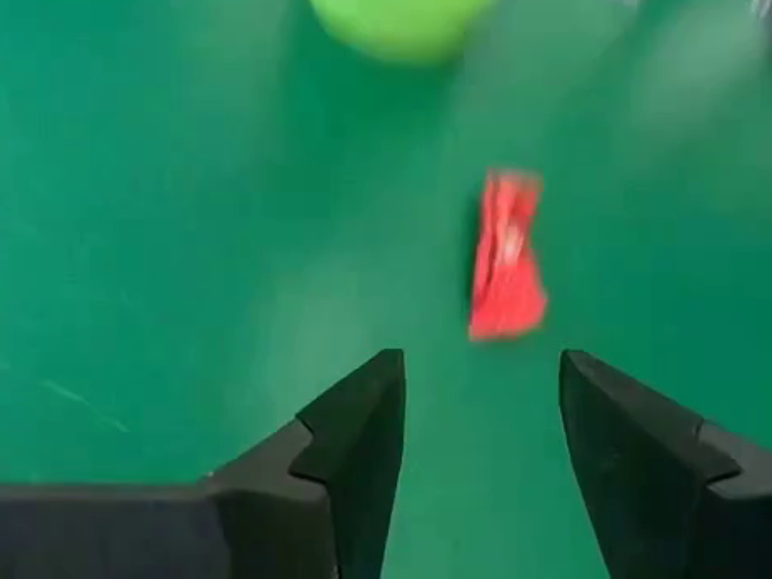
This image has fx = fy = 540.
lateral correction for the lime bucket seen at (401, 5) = Left.
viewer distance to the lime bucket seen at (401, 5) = 11.0 inches.
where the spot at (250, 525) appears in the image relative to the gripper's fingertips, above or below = Below.
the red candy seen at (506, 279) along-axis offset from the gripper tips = 6.5 inches.
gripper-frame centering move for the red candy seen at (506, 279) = 0.9 inches to the right, 1.5 inches down.
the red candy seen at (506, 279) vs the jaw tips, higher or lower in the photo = Higher.
